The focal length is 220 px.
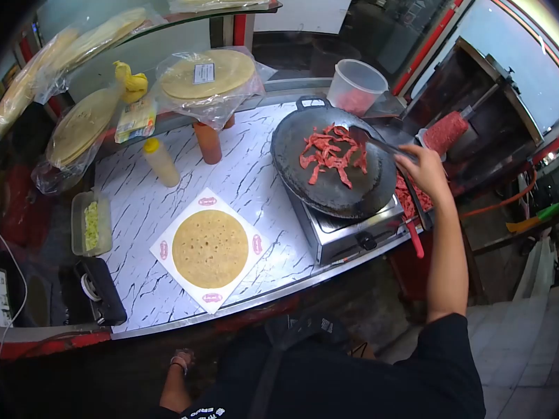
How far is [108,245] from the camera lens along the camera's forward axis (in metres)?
0.499

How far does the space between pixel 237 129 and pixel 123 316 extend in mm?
697

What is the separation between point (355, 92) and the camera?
2.379 ft

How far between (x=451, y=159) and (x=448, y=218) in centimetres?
51.7

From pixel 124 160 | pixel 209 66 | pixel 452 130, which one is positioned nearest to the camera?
pixel 209 66

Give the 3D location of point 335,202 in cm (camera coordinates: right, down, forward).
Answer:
(12.3, -1.5, 46.5)

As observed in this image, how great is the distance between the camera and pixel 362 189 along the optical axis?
1.623ft

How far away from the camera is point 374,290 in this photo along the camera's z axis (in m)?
1.562

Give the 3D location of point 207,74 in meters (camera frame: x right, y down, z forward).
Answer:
(-0.167, -0.304, 0.396)

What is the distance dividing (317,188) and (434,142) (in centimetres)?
45.1

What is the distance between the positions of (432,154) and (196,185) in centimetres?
60.8

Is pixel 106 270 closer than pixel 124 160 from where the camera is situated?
Yes

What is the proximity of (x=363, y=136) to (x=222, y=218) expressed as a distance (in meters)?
0.421

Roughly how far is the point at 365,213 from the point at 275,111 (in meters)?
0.510

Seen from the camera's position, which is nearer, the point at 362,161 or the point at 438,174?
the point at 438,174

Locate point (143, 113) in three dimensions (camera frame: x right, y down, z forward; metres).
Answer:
(-0.281, -0.198, 0.343)

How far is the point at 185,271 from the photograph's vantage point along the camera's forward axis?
0.510 meters

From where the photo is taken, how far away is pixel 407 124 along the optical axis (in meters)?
0.940

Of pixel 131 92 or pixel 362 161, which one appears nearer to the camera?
pixel 131 92

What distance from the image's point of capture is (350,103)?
733 millimetres

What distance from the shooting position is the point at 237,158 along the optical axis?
648mm

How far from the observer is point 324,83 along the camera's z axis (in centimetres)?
86.0

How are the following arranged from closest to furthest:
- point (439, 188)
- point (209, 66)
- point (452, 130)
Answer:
point (439, 188) < point (209, 66) < point (452, 130)
